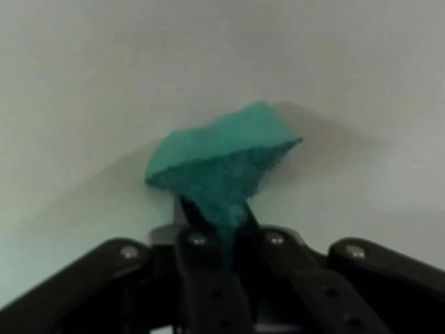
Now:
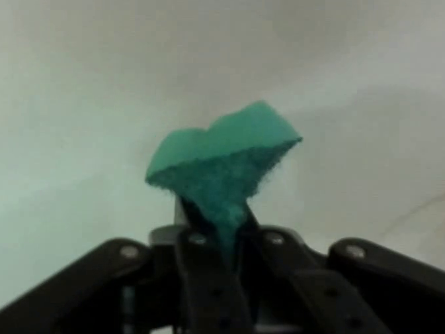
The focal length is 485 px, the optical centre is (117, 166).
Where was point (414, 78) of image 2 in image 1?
[408, 183]
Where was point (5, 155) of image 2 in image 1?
out of view
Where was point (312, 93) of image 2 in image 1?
[297, 193]
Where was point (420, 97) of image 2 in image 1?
[415, 203]
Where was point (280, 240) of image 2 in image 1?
on the gripper
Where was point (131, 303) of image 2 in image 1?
on the gripper
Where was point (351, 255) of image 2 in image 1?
on the gripper
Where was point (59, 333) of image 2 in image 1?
on the gripper
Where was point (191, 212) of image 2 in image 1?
on the gripper
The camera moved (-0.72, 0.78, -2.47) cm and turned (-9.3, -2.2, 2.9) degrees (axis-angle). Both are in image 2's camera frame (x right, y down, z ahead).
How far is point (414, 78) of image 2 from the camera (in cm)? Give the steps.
Same point in image 1: (408, 183)
Lens distortion: small
Corrected for the turn = (408, 183) rotated by (9.3, 2.2, -2.9) degrees = (436, 88)
Parallax in x = 436 − 414 = 22 px
Pixels from centre = 436 − 117 = 319 px
Depth = (focal length × move right − pixels from centre × move ahead) ÷ parallax = (485 × (-0.72) − 319 × (-2.47)) ÷ 22 = (-349.2 − (-787.93)) ÷ 22 = 438.73 ÷ 22 = 19.9 cm
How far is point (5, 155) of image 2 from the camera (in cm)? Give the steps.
Same point in image 1: out of view, so can't triangulate
Depth ≈ 20.0 cm
